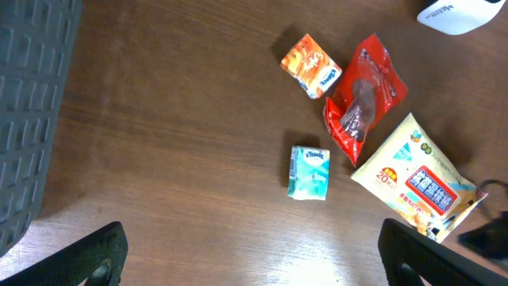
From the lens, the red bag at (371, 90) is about 36.8 centimetres away.
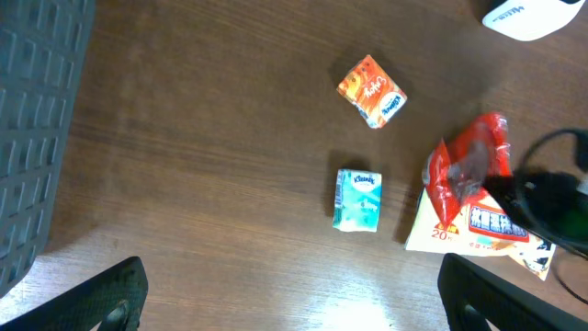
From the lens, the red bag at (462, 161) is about 38.6 centimetres away.
